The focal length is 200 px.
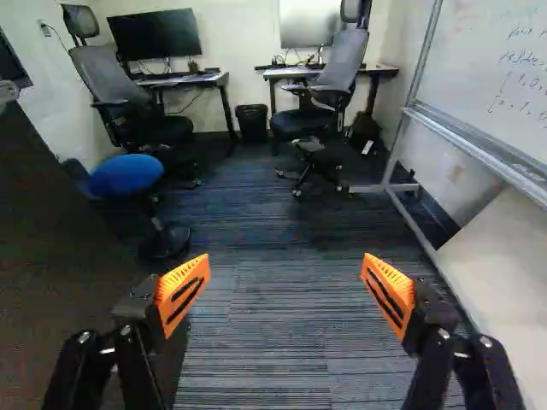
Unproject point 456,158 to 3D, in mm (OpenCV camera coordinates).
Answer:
(1065, -337, 1224)

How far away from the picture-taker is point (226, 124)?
2.693 m

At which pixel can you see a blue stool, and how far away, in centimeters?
(127, 174), 93.3 centimeters

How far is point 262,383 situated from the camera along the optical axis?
0.801 m

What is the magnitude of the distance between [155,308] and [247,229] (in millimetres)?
1347

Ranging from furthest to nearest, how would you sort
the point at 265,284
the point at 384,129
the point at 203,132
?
the point at 203,132 > the point at 384,129 > the point at 265,284

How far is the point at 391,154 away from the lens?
55.73 inches

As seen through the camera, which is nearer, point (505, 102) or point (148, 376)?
point (148, 376)

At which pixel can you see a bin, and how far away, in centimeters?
[252, 122], 241.0 centimeters

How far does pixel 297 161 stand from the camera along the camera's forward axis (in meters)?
2.159

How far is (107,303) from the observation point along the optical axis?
544 mm

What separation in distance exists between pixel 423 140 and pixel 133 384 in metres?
1.953

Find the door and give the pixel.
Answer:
(51,265)

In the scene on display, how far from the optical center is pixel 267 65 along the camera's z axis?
2.194m

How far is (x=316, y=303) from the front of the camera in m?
1.030

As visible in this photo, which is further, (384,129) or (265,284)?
(384,129)

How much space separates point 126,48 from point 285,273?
2597 millimetres

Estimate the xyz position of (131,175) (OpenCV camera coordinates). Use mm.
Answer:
(-697, -178, 938)

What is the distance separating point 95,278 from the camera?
1.682 feet

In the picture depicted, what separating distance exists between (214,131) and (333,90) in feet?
6.784
